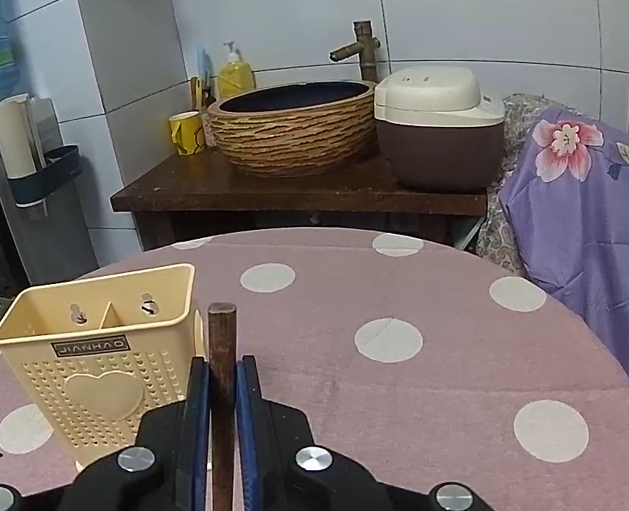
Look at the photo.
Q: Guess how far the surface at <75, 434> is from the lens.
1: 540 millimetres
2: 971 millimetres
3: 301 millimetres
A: 3: 301 millimetres
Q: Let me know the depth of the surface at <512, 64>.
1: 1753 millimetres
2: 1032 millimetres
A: 2: 1032 millimetres
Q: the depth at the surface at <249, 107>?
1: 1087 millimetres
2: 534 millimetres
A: 1: 1087 millimetres
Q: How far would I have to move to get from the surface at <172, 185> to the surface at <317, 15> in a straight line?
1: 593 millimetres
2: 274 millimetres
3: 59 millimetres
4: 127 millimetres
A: 1: 593 millimetres
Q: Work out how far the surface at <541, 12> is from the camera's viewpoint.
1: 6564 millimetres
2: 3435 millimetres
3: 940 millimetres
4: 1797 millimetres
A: 3: 940 millimetres
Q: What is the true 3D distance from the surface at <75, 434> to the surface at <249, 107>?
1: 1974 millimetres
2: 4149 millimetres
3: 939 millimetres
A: 3: 939 millimetres
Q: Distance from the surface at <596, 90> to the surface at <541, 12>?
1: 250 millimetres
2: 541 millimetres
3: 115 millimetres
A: 1: 250 millimetres
